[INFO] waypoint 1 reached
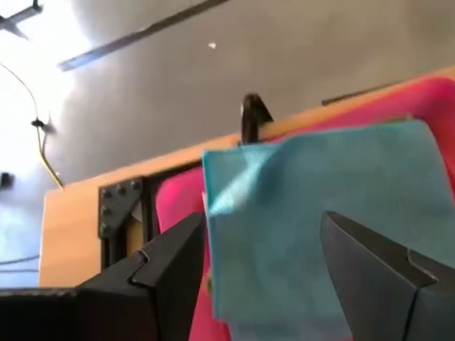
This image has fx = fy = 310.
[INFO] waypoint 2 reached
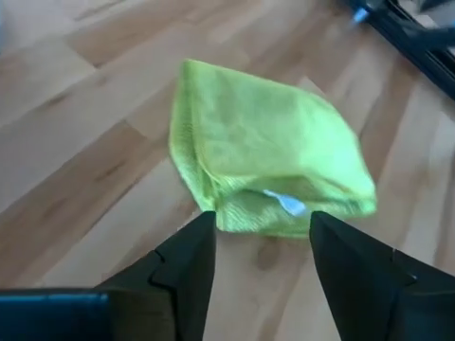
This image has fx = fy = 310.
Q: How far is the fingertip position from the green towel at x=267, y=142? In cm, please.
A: approx 16.7 centimetres
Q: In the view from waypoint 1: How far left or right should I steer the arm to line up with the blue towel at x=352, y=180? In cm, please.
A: I'd say 7.2 centimetres right.
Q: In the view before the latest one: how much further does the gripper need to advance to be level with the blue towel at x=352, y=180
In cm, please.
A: That'd be 11.4 centimetres.
